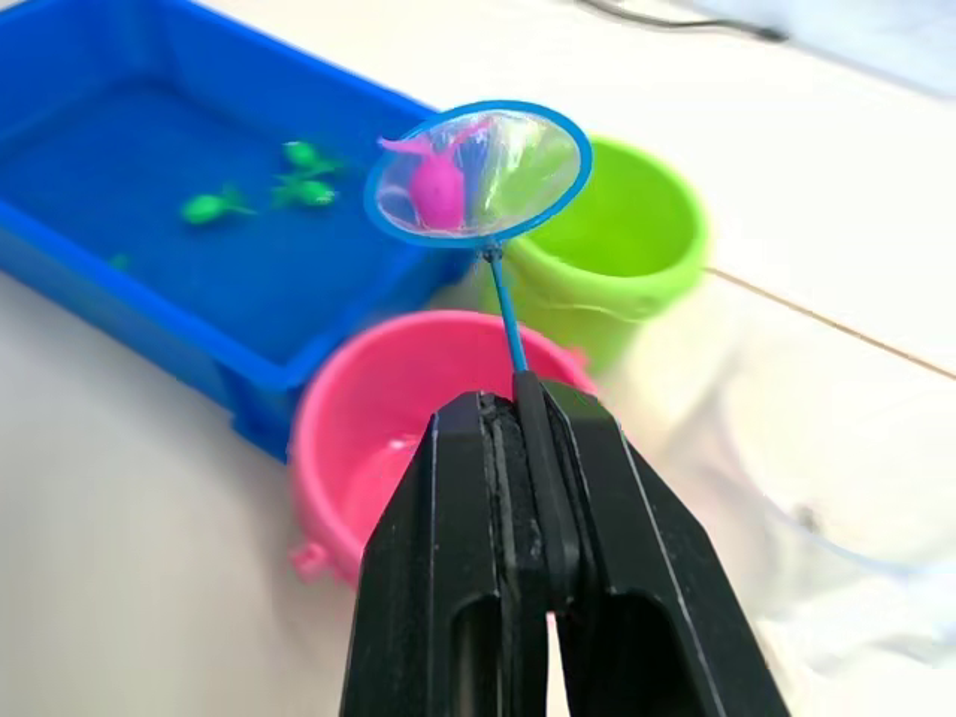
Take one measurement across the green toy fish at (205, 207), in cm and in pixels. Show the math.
True span ~ 3.5 cm
Opposite edges: (181, 212), (242, 200)
Span in pixels = sqrt((242 - 181)**2 + (212 - 200)**2) = 62 px
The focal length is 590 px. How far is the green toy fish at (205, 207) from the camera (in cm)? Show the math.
Distance = focal length * true span / span in pixels = 590 * 3.5 / 62 = 33.3 cm
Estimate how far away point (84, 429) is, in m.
0.271
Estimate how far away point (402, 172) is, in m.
0.203
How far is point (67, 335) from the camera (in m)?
0.297
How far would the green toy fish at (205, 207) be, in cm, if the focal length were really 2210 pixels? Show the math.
Distance = focal length * true span / span in pixels = 2210 * 3.5 / 62 = 124.8 cm
